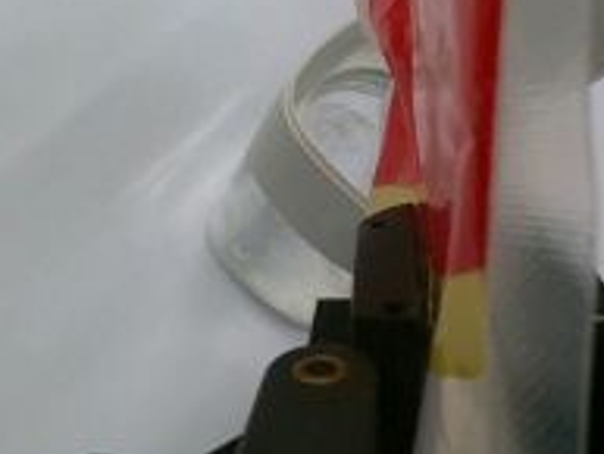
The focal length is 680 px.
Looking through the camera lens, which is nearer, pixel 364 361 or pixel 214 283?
pixel 364 361

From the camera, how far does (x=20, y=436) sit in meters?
0.235

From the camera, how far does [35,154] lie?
0.902 feet

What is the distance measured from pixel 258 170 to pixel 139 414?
101 millimetres

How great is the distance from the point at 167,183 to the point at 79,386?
0.288ft

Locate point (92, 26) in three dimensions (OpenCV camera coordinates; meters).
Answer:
(-0.087, -0.085, 0.305)

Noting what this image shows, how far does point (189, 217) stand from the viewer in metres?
0.285

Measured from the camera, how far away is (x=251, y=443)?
0.211 ft

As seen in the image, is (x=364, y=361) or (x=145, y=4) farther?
(x=145, y=4)

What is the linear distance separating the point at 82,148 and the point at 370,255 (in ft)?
0.690

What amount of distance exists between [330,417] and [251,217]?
0.183 m

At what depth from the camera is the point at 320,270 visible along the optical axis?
0.236m

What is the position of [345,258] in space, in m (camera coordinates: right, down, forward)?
(0.014, 0.010, 0.214)

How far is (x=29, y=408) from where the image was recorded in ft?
0.785

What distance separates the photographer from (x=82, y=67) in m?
0.296

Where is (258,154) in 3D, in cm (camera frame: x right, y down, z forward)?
(-1.3, -2.2, 21.6)

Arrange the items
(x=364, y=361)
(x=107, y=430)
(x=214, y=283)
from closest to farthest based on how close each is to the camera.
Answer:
(x=364, y=361), (x=107, y=430), (x=214, y=283)

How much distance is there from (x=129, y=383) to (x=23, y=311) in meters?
0.044

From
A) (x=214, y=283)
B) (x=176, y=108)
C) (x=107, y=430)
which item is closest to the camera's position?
(x=107, y=430)

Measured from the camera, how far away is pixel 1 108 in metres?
0.278

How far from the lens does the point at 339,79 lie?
0.772ft

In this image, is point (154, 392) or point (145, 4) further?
point (145, 4)

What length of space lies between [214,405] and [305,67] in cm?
13.1
